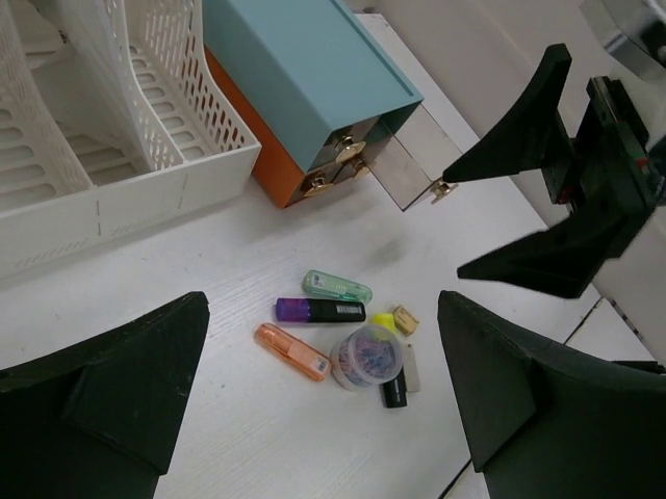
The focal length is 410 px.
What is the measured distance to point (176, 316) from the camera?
121 millimetres

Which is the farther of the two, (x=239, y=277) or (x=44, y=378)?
(x=239, y=277)

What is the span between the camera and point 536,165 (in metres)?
0.318

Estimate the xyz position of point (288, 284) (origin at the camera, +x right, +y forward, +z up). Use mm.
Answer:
(-53, 458, -32)

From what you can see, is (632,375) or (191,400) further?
(191,400)

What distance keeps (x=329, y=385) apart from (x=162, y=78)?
41.8cm

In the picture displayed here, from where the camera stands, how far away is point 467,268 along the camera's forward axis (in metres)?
0.277

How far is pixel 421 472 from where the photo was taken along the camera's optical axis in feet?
1.392

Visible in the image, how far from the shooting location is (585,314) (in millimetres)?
672

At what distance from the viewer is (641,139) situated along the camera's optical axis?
0.208m

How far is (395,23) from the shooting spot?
0.826 m

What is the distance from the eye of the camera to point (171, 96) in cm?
49.6

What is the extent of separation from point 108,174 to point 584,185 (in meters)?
0.427

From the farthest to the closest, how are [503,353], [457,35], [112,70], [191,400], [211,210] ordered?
[457,35]
[211,210]
[191,400]
[112,70]
[503,353]

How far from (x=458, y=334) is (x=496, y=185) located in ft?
2.220

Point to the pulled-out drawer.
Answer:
[416, 156]

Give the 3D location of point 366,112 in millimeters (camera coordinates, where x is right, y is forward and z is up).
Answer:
(32, 419, 147)

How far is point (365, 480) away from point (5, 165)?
0.456 metres
